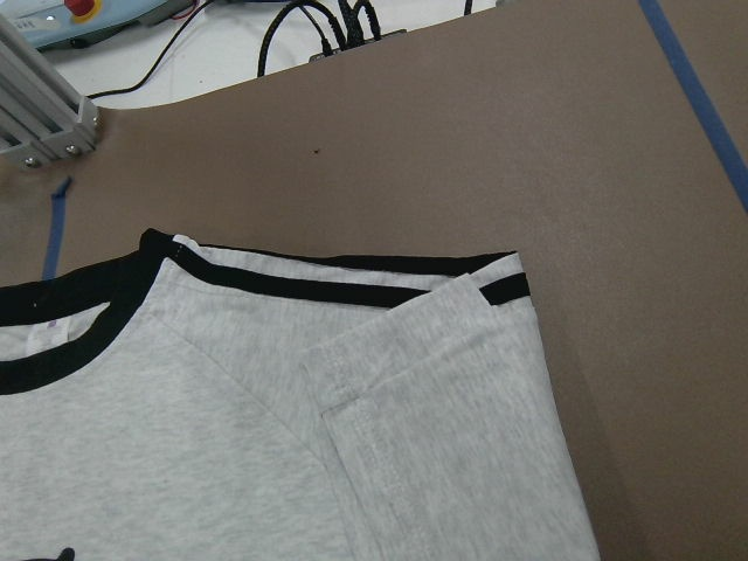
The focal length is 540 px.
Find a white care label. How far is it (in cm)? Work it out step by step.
Position in the image: (48, 336)
Endpoints: (26, 341), (68, 331)
Size in pixels = sqrt((68 - 26)^2 + (341 - 331)^2) = 43 px
Actual size: about 2.7 cm
Depth = focal length * actual size / size in pixels = 540 * 2.7 / 43 = 33.9 cm
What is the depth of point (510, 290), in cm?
25.6
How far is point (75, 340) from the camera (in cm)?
31.7
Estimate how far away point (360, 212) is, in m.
0.313
